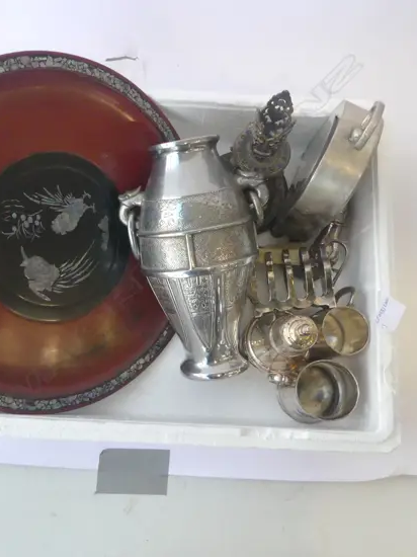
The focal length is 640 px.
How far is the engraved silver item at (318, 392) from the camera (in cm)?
66.8
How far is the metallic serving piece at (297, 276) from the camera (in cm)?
68.9
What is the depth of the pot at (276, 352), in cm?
65.5
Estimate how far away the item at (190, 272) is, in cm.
67.6
